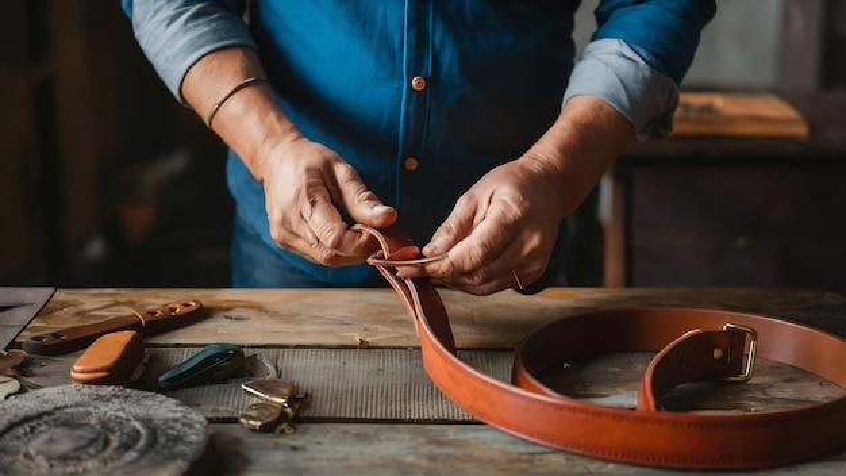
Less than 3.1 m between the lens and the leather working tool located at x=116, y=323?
yes

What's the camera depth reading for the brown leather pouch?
around 1.56 m

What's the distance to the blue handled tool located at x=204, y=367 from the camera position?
around 1.58 m

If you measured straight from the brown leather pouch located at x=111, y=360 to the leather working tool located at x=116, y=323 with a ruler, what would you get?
around 0.15 m

